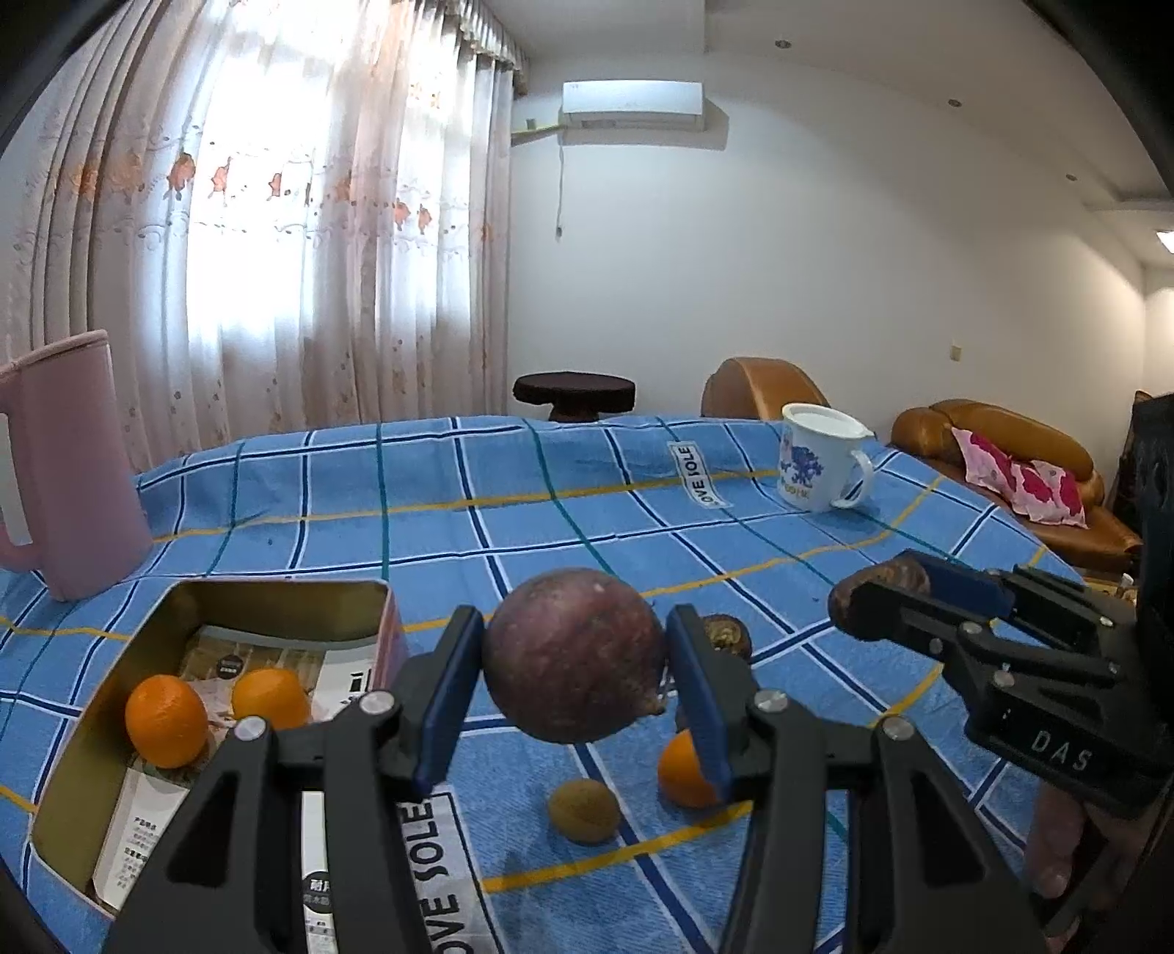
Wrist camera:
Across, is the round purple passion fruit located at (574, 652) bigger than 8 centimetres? no
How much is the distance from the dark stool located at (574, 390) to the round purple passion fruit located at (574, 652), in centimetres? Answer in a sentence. Going straight from the dark stool located at (574, 390) to the round purple passion fruit located at (574, 652) covers 203.2 centimetres.
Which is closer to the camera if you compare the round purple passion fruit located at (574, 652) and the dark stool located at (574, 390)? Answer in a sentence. Of the dark stool located at (574, 390) and the round purple passion fruit located at (574, 652), the one nearer the lens is the round purple passion fruit.
